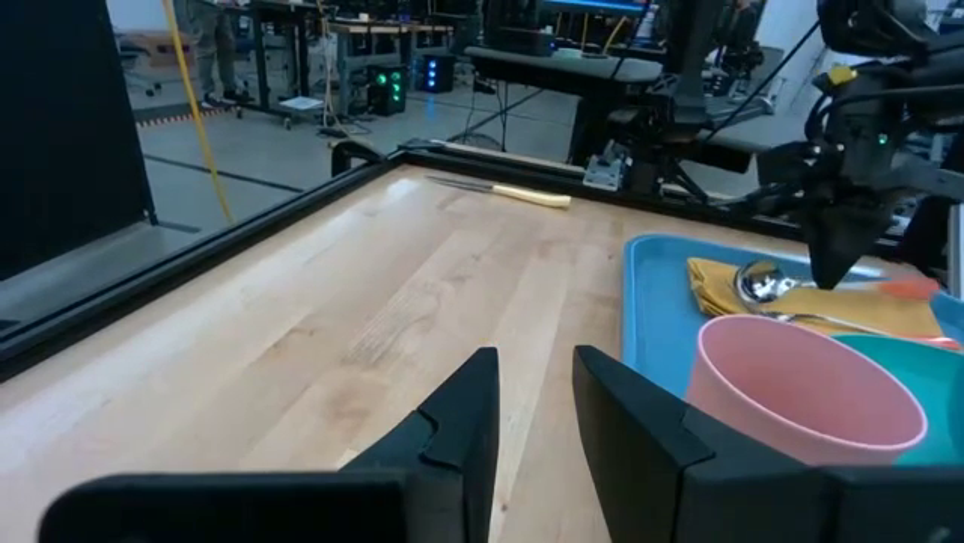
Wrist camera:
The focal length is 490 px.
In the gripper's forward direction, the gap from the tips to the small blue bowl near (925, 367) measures 23 cm.
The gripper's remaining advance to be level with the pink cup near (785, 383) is 10 cm.
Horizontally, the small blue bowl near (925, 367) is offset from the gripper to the right.
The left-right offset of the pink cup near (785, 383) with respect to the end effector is 13 cm right.
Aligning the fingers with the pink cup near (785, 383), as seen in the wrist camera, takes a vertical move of 7 cm down.
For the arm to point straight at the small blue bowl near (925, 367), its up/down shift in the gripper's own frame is 14 cm down.
